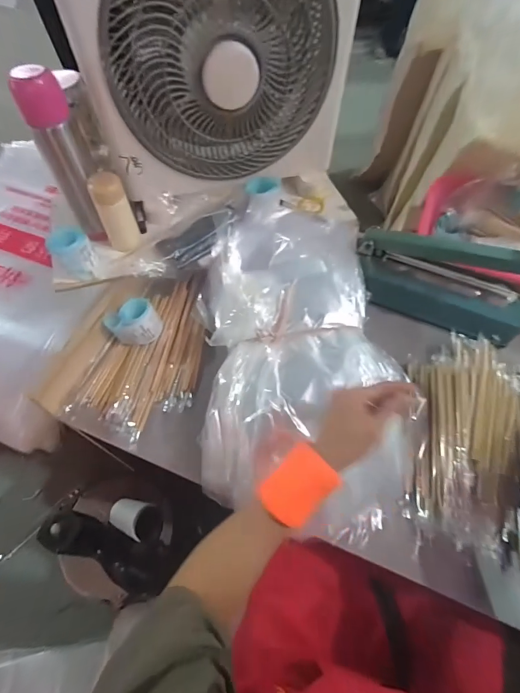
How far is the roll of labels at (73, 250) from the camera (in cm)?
58.0
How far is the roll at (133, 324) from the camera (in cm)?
58.3
